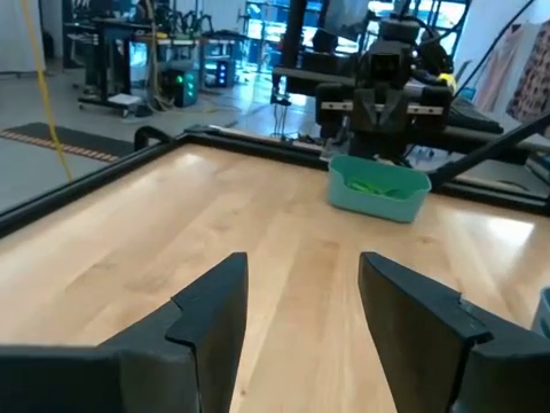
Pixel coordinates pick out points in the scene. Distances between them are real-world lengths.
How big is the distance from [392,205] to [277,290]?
259 millimetres

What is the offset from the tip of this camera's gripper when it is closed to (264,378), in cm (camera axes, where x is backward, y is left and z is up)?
(-16.5, 1.7, -10.7)

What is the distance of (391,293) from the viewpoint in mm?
85

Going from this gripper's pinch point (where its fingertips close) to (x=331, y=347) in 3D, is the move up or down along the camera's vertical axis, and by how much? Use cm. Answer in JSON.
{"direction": "down", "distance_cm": 9.8}

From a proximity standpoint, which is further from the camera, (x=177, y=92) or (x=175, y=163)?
(x=177, y=92)

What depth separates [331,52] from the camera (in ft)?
3.642

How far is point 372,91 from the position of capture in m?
0.522

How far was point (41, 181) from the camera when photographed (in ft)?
8.332

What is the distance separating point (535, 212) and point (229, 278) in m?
0.769

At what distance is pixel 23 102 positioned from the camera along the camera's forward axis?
4324 millimetres

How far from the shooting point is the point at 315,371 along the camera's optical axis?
0.287 metres

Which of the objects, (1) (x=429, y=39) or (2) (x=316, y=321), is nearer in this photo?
(2) (x=316, y=321)

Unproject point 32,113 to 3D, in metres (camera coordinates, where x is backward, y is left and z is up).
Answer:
(-3.973, 2.631, 1.014)

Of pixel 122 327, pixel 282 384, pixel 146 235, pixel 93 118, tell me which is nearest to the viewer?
pixel 282 384

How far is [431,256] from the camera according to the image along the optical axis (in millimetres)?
481

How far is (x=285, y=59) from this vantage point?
1132 mm

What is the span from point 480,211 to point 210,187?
0.471 meters

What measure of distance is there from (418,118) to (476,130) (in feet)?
1.877

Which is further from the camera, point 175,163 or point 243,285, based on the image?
point 175,163

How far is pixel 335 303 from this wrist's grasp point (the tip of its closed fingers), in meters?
0.272

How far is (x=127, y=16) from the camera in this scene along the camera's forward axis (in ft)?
14.190

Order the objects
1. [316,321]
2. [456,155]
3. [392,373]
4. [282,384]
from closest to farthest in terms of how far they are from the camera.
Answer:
1. [392,373]
2. [282,384]
3. [316,321]
4. [456,155]

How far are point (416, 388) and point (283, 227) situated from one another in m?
0.424

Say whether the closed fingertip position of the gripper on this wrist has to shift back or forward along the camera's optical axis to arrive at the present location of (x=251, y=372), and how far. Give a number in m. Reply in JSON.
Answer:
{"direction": "forward", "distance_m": 0.168}

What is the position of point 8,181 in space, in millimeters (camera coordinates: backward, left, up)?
(-2469, 1803, 167)

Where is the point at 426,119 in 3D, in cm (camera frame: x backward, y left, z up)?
(-53.5, -21.8, 12.4)

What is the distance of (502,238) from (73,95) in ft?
18.441
